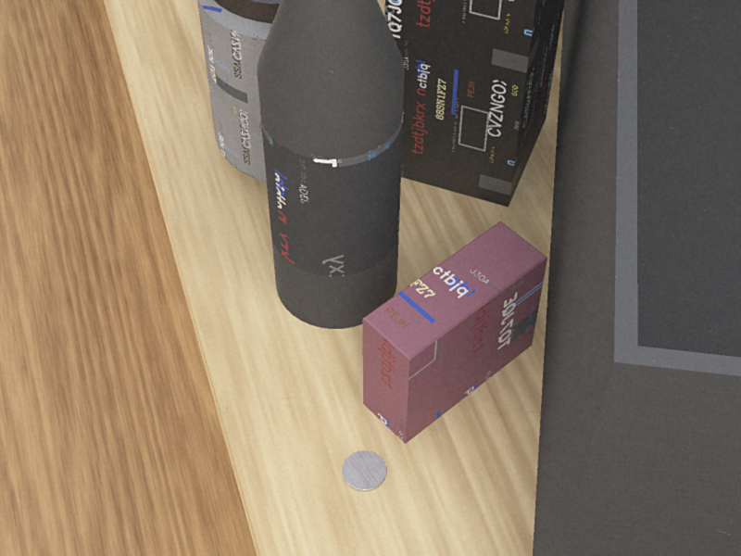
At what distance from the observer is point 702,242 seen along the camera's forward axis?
0.62 m

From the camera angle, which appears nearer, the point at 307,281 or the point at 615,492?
the point at 615,492

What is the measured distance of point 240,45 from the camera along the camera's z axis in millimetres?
573

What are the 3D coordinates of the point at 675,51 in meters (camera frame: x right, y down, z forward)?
(0.177, -0.131, 0.711)

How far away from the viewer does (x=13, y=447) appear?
4.325ft

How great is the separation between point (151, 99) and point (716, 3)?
13.45 inches

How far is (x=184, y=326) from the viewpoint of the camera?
1.42m

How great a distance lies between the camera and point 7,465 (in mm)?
1304

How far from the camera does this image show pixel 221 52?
586mm

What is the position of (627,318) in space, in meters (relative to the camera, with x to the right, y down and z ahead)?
(0.066, 0.010, 0.316)

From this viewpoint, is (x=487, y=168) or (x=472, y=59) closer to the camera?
(x=472, y=59)

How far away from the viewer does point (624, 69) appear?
0.38 meters

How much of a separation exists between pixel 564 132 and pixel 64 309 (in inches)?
37.55

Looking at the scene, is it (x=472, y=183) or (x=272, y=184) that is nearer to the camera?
(x=272, y=184)

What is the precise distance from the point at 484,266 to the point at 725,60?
0.873ft

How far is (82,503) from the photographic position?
127.6 cm

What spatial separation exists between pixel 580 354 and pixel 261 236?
261 millimetres
